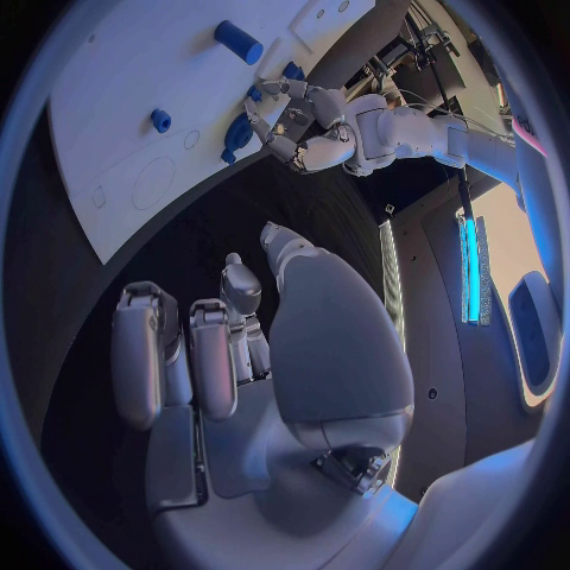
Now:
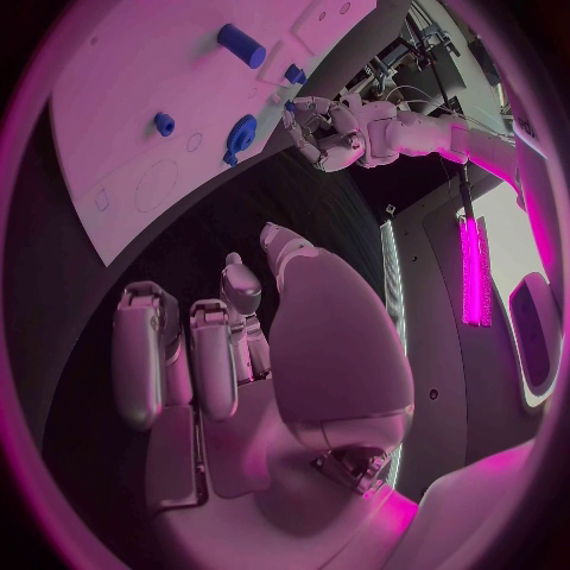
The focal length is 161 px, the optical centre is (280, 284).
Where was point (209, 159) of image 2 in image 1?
[207, 157]
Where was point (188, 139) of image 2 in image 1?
[185, 136]
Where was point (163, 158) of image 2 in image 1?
[160, 155]
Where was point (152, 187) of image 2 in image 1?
[149, 184]
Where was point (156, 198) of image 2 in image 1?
[153, 196]
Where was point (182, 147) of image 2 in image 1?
[179, 145]
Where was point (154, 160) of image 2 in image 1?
[152, 158]
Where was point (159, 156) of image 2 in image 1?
[156, 153]
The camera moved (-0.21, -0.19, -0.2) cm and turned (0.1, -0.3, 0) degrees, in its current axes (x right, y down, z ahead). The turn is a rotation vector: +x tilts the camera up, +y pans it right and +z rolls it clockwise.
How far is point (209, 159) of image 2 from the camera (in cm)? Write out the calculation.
Same point in image 1: (207, 157)
Lens distortion: too large to triangulate
Depth by eye ≈ 21.7 cm
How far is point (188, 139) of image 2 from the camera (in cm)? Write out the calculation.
Same point in image 1: (185, 136)
Lens distortion: too large to triangulate
Depth by eye ≈ 14.7 cm
